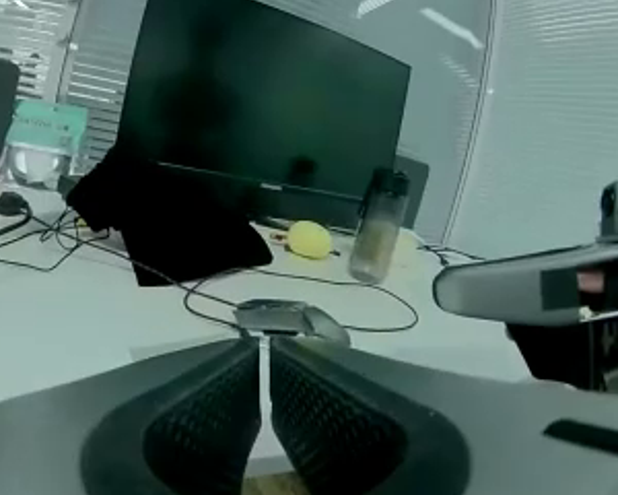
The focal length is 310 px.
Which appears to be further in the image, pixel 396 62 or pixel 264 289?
pixel 396 62

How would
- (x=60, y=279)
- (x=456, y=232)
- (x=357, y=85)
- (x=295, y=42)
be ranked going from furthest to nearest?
(x=456, y=232) → (x=357, y=85) → (x=295, y=42) → (x=60, y=279)

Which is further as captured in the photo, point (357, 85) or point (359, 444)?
point (357, 85)

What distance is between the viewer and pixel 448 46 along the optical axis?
0.877 m

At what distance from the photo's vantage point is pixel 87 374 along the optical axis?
19.2 centimetres

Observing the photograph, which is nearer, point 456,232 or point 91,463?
point 91,463

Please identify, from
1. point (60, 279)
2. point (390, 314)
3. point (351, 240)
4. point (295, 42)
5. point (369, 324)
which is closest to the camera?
point (60, 279)

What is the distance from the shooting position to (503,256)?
966 mm

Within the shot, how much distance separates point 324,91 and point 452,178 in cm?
67.3

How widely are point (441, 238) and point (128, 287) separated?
42.14 inches

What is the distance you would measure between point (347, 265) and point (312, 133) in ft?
0.909

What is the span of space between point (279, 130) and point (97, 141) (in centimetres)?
40.3

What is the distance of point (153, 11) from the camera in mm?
390

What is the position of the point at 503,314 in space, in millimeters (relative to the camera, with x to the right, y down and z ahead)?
(94, 34, 143)

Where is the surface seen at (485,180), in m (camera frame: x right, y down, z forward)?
(0.620, -0.214, 1.023)

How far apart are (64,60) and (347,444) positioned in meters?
0.769

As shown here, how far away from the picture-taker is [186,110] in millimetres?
481

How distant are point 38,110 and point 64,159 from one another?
13.0 centimetres

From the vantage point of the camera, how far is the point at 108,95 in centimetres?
52.9

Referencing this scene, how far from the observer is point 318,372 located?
88 millimetres

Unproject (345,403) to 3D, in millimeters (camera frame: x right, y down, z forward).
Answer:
(10, 39, 76)

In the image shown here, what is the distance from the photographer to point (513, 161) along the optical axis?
93.3 centimetres

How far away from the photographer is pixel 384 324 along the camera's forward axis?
424 millimetres
